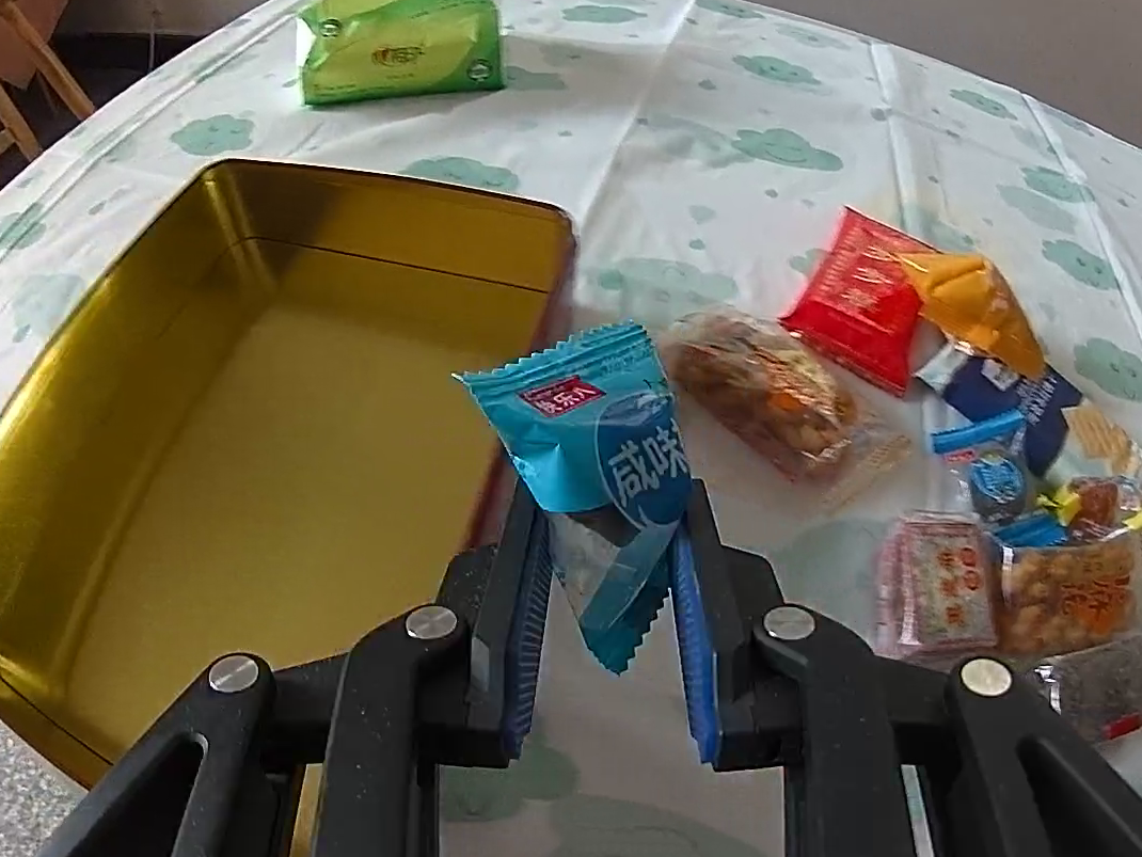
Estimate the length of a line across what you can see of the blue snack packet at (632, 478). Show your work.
True span: about 2.5 cm
Edge pixels: (549, 519), (685, 454)
Apparent span = sqrt((685 - 549)^2 + (519 - 454)^2) = 151 px
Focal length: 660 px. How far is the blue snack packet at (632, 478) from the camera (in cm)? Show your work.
Distance from the camera = focal length * true span / apparent span = 660 * 2.5 / 151 = 10.9 cm
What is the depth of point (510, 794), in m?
0.152
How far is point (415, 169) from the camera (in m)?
0.338
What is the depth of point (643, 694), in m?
0.177
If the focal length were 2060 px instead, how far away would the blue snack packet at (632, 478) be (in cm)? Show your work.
Distance from the camera = focal length * true span / apparent span = 2060 * 2.5 / 151 = 34.1 cm
